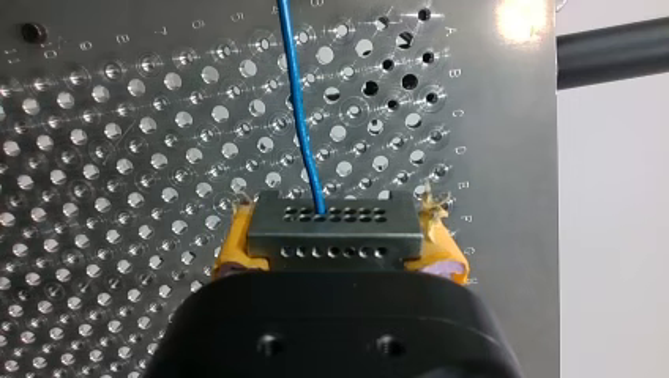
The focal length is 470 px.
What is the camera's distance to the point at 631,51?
0.860 ft

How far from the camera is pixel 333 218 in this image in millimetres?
124

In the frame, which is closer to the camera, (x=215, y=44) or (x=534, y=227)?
(x=215, y=44)

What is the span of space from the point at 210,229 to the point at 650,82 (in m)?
0.269

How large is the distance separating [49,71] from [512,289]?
0.938ft

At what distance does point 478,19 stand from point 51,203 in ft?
0.841

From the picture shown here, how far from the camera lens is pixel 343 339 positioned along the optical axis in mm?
74

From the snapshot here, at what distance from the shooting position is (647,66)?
265 millimetres

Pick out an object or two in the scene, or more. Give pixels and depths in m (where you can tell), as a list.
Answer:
- blue cable (297, 101)
- dark connector (332, 221): 0.124 m

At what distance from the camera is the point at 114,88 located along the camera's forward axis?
9.91 inches

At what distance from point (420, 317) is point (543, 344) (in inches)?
10.17

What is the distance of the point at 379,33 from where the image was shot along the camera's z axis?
237mm

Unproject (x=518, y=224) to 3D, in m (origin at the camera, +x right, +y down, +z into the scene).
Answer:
(0.105, 0.017, 0.270)

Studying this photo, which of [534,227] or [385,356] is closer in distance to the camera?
[385,356]

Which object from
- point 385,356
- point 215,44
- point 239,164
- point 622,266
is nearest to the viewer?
point 385,356

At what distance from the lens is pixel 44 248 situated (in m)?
0.286

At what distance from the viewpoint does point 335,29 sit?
0.779ft

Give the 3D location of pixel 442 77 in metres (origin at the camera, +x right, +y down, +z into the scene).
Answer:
(0.056, -0.060, 0.244)
